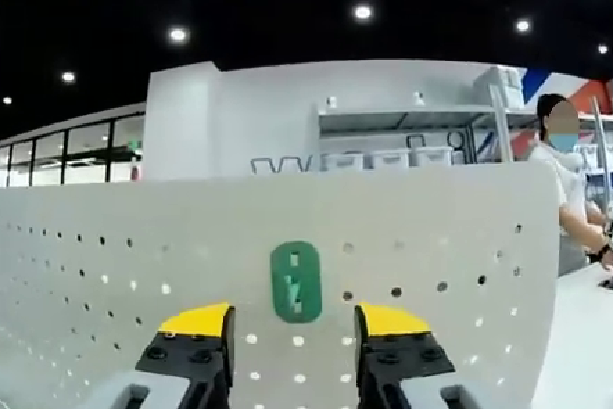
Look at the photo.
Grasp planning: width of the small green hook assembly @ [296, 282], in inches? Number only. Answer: 1
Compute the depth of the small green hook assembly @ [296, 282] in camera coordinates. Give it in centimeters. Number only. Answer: 14
